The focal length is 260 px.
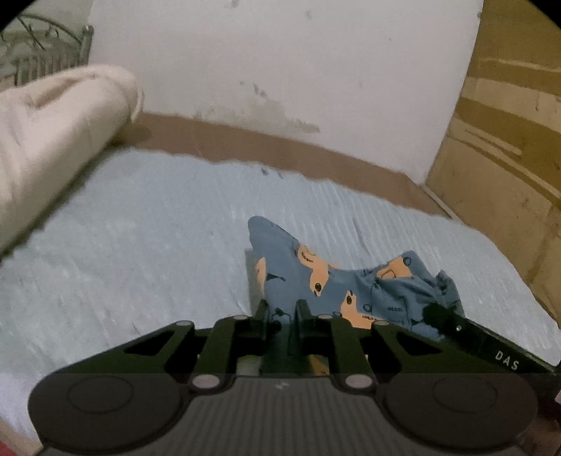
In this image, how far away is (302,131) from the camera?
1.319 m

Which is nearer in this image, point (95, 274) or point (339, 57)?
point (95, 274)

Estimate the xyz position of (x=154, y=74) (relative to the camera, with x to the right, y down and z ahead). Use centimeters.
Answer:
(-71.9, -94.2, 109.4)

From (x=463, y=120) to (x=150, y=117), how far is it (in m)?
1.707

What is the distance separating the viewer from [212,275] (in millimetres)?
307

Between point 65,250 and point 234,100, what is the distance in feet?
4.039

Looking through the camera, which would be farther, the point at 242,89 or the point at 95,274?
the point at 242,89

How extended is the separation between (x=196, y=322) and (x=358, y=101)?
1373mm

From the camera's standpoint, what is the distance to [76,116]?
0.334 meters

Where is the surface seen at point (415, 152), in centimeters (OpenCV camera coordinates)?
(79.2, -55.1, 135.2)

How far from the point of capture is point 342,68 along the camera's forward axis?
111.1cm

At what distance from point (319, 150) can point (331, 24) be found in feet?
2.349

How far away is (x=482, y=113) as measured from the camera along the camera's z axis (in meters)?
0.932

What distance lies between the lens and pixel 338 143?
1353 mm

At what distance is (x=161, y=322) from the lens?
0.229m

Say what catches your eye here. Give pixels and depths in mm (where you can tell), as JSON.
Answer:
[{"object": "wooden cabinet", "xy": [508, 140]}, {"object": "white wall", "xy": [280, 70], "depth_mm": 1127}, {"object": "pants", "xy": [336, 284]}, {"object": "rolled cream blanket", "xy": [52, 140]}, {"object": "light blue bedspread", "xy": [140, 245], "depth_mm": 315}]

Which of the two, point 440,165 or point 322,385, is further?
point 440,165

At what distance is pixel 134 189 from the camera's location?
0.423 meters
